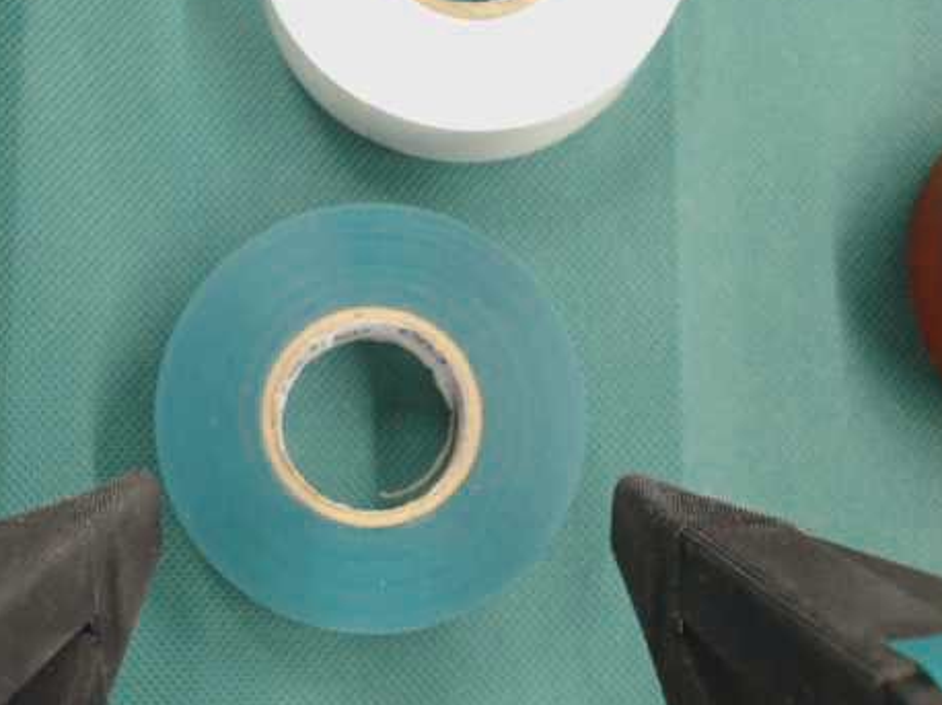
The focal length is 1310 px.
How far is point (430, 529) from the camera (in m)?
0.216
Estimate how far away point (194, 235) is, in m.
0.237
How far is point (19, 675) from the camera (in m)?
0.120
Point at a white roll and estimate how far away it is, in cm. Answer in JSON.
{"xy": [474, 54], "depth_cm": 22.2}
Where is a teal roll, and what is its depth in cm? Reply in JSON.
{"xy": [371, 410], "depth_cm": 23.5}
